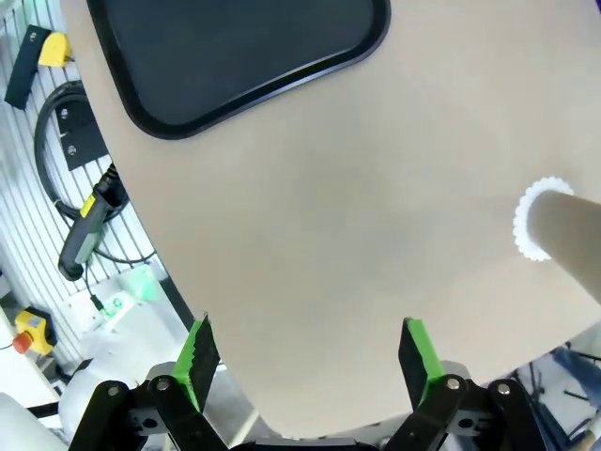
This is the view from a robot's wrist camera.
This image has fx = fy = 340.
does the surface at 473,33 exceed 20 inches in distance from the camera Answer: No.
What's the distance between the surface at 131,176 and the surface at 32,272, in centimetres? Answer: 44.7
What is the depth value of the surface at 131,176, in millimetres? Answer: 315
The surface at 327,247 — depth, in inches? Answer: 13.1
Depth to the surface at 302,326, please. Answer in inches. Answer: 14.3
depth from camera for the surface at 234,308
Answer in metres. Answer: 0.359
